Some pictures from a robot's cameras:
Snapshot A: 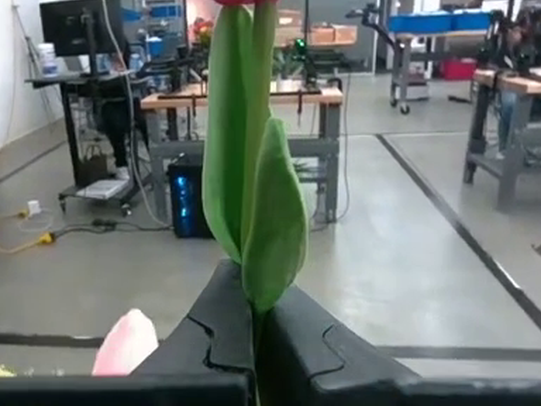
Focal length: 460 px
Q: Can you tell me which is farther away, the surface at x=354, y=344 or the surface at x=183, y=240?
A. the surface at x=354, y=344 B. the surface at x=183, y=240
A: B. the surface at x=183, y=240
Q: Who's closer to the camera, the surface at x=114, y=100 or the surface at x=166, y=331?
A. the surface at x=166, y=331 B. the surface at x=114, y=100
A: A. the surface at x=166, y=331
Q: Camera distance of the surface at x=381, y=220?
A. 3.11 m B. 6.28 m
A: A. 3.11 m
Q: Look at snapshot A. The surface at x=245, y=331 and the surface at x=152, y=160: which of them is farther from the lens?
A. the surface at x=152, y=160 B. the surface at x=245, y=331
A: A. the surface at x=152, y=160
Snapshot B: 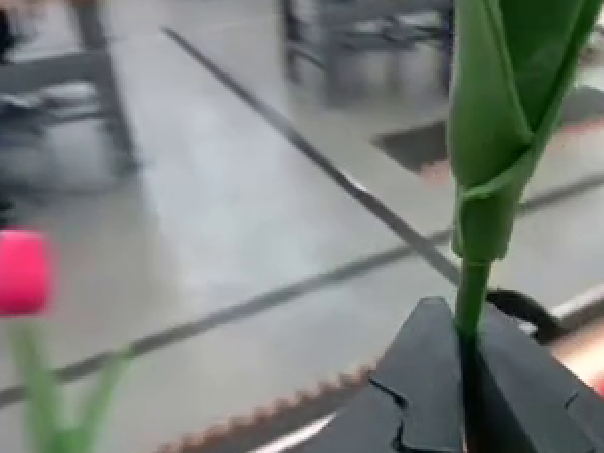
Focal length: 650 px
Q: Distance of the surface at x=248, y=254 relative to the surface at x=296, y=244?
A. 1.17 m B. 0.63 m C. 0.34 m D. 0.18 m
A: D. 0.18 m
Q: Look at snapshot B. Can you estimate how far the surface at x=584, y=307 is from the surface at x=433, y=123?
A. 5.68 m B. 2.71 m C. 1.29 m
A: B. 2.71 m
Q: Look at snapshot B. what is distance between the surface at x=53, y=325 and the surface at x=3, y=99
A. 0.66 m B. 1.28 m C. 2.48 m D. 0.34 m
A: B. 1.28 m
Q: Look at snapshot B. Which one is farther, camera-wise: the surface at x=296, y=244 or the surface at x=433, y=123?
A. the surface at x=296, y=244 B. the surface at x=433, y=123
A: B. the surface at x=433, y=123
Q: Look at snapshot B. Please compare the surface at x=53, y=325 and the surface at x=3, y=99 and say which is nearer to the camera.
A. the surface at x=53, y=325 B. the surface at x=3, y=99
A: A. the surface at x=53, y=325
